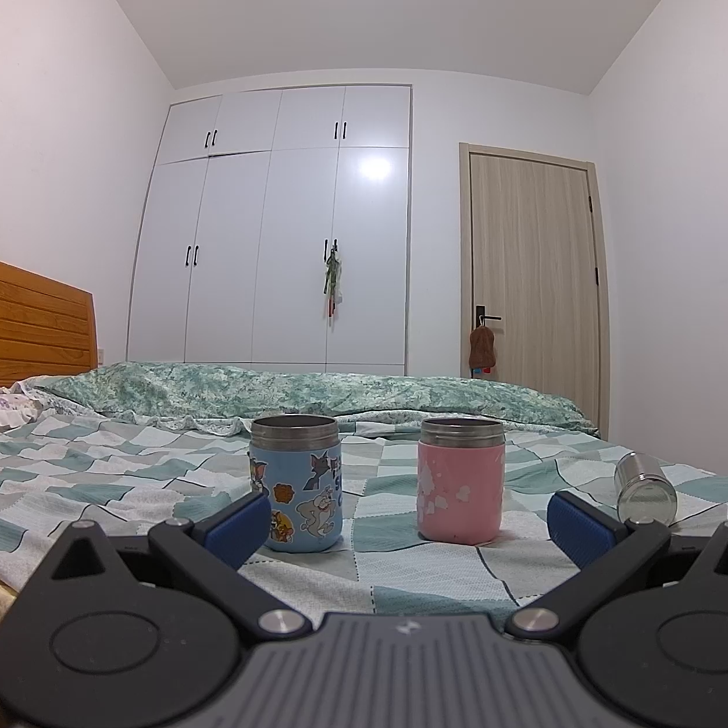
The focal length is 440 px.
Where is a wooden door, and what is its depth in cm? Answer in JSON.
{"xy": [535, 279], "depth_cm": 244.8}
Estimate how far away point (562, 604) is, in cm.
6.5
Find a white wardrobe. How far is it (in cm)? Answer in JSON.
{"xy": [279, 233], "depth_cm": 235.0}
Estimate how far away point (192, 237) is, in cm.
231.8
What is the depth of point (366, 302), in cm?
237.9
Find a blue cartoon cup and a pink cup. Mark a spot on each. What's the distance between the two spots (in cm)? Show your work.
Blue cartoon cup: pixel (298, 483), depth ≈ 34.2 cm
Pink cup: pixel (460, 480), depth ≈ 37.4 cm
Offset across the image ≈ 13.6 cm
Depth offset = 37.4 - 34.2 = 3.2 cm
Distance = √(offset across the image² + depth offset²) = √(13.6² + 3.2²) = 14.0 cm
